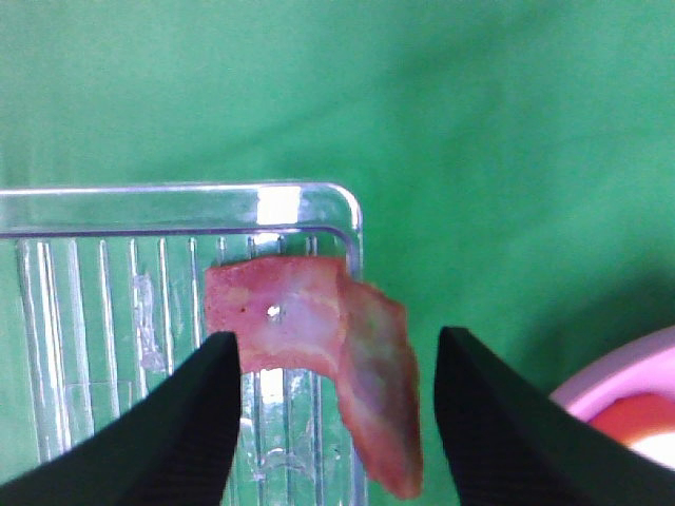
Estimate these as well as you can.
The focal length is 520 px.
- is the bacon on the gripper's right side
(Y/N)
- N
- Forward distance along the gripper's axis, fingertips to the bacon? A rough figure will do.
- About 7 cm.
